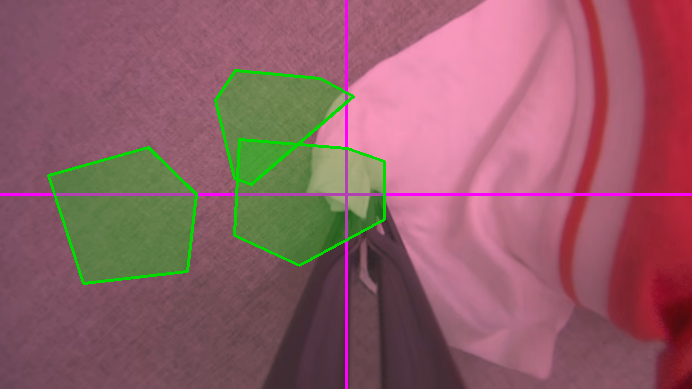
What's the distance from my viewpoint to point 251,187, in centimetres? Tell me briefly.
Close to 9.8 centimeters.
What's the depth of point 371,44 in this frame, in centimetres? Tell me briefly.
Roughly 9.3 centimeters from the viewpoint.
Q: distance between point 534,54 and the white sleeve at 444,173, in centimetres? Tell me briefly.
About 5.5 centimeters, straight-line.
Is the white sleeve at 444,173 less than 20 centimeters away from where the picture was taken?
yes
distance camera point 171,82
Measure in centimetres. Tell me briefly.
Around 9.7 centimeters.
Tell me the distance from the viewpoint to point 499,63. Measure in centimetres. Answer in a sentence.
It's roughly 9.6 centimeters from the lens.
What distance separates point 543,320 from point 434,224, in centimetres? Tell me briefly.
Best guess: 5.5 centimeters.
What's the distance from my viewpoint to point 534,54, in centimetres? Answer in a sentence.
The camera is 9.5 centimeters from point 534,54.
